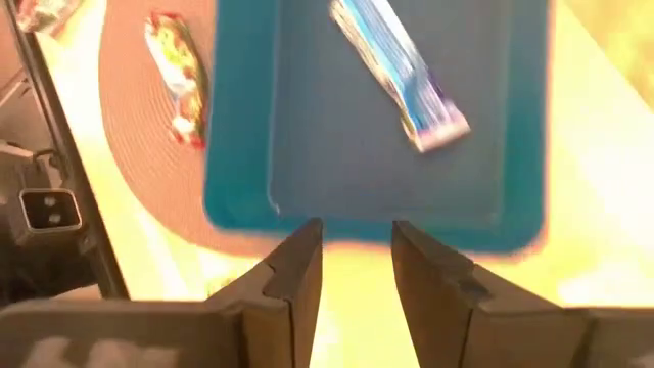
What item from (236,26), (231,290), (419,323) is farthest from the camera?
(236,26)

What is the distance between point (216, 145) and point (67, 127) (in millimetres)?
275

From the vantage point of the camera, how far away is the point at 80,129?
354 mm

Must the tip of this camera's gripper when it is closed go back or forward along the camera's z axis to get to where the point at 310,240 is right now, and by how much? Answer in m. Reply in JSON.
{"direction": "back", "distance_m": 0.021}

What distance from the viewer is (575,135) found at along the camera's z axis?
0.19m

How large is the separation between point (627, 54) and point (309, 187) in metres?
0.21

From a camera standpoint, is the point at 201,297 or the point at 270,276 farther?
the point at 201,297

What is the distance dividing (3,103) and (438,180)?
50.6 centimetres

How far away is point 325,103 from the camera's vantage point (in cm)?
24.9

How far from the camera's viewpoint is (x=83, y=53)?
0.36 meters

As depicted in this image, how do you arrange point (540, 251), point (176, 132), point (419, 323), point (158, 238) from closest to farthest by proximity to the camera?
point (419, 323)
point (540, 251)
point (176, 132)
point (158, 238)

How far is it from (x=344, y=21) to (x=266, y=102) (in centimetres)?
8.4

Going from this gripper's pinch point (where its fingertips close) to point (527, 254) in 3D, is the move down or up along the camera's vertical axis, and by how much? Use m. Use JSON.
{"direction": "down", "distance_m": 0.026}

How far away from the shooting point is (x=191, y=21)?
301mm

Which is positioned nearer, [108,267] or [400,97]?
[400,97]

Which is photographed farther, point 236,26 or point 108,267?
point 108,267

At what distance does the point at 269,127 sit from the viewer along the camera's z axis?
262mm

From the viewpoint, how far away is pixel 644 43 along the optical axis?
18.6 centimetres

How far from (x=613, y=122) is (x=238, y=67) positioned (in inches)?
9.23

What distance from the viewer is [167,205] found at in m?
0.30

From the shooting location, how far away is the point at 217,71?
0.21m

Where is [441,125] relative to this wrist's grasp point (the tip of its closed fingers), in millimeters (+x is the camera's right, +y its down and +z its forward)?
(63, -54, 100)

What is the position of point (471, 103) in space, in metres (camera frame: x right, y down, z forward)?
(0.095, -0.051, 0.214)

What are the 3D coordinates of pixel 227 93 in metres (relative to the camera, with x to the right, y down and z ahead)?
(-0.065, -0.058, 0.218)

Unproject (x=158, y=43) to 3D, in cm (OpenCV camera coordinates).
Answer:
(-14.3, -11.8, 28.0)

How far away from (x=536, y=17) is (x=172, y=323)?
0.837 feet

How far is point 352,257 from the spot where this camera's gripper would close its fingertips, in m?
0.14
